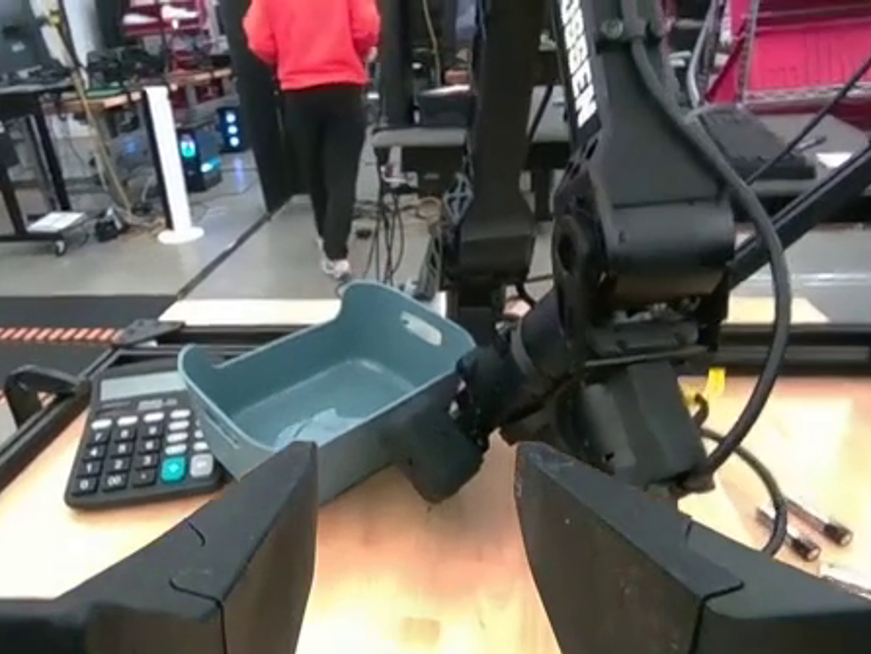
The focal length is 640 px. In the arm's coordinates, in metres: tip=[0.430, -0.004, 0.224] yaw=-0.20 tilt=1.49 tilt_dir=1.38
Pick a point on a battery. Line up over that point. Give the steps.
Battery: pixel (801, 543)
Going straight down, the gripper lands: below the image
Offset right in the image ≈ 0.228 m
Offset up in the image ≈ 0.204 m
Image right, in the arm's axes = (cos(yaw), sin(yaw)) = (cos(-0.20), sin(-0.20)) = (0.980, -0.199)
Image up, in the arm's axes = (-sin(yaw), cos(yaw)) = (0.199, 0.980)
Move = offset right × image right + offset up × image up = 0.228 × (0.980, -0.199) + 0.204 × (0.199, 0.980) = (0.264, 0.155) m
New position = tip + move = (0.430, -0.004) + (0.264, 0.155) = (0.694, 0.151) m
Distance to move = √(0.264² + 0.155²) = 0.306 m
Lined up before moving (within 0.02 m)? 0.306 ≥ 0.02, so no
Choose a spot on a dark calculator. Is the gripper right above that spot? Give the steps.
Dark calculator: pixel (145, 461)
Going straight down, the gripper lands: below the image
Offset right in the image ≈ -0.202 m
Offset up in the image ≈ 0.312 m
Image right, in the arm's axes = (cos(yaw), sin(yaw)) = (cos(-0.20), sin(-0.20)) = (0.980, -0.199)
Image up, in the arm's axes = (-sin(yaw), cos(yaw)) = (0.199, 0.980)
Move = offset right × image right + offset up × image up = -0.202 × (0.980, -0.199) + 0.312 × (0.199, 0.980) = (-0.136, 0.346) m
New position = tip + move = (0.430, -0.004) + (-0.136, 0.346) = (0.294, 0.342) m
Distance to move = √((-0.136)² + 0.346²) = 0.372 m
Lined up (within 0.02 m)? 0.372 ≥ 0.02, so no
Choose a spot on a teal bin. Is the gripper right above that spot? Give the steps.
Teal bin: pixel (346, 383)
Going straight down, the gripper lands: below the image
Offset right in the image ≈ -0.050 m
Offset up in the image ≈ 0.405 m
Image right, in the arm's axes = (cos(yaw), sin(yaw)) = (cos(-0.20), sin(-0.20)) = (0.980, -0.199)
Image up, in the arm's axes = (-sin(yaw), cos(yaw)) = (0.199, 0.980)
Move = offset right × image right + offset up × image up = -0.050 × (0.980, -0.199) + 0.405 × (0.199, 0.980) = (0.032, 0.407) m
New position = tip + move = (0.430, -0.004) + (0.032, 0.407) = (0.462, 0.403) m
Distance to move = √(0.032² + 0.407²) = 0.408 m
Lined up (within 0.02 m)? 0.408 ≥ 0.02, so no
